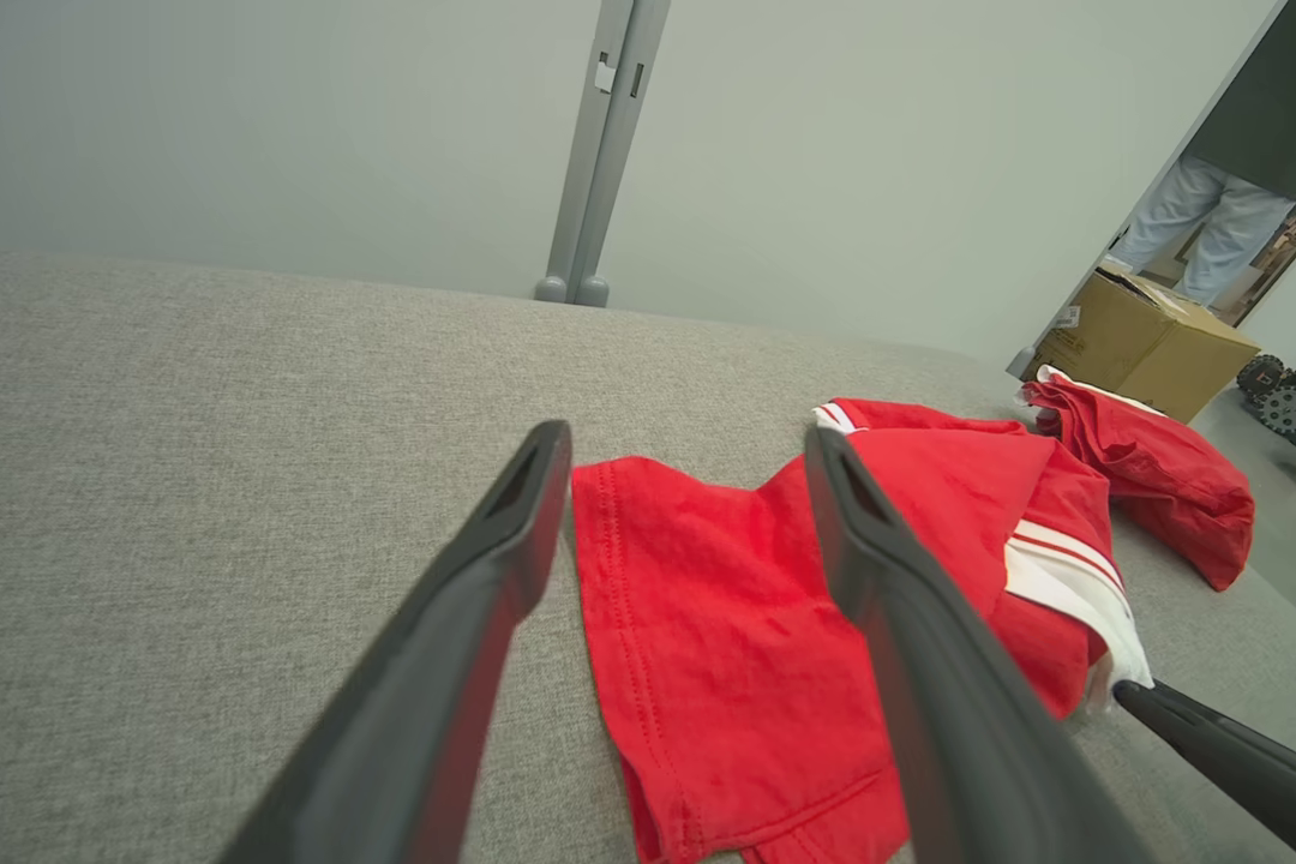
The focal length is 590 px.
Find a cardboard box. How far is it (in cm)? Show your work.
Position in the image: (1135, 340)
Opposite edges: (1057, 317), (1237, 372)
Size in the image = √((1237 − 1057)² + (372 − 317)²) = 188 px
True size ≈ 34.9 cm
Depth = focal length × true size ÷ size in the image = 590 × 34.9 ÷ 188 = 109.5 cm
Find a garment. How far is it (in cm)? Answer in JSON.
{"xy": [731, 664], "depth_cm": 20.5}
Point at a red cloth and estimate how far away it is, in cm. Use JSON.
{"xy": [1179, 487], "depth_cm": 36.0}
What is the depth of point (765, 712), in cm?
19.6
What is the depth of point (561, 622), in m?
0.21
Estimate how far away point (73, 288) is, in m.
0.26
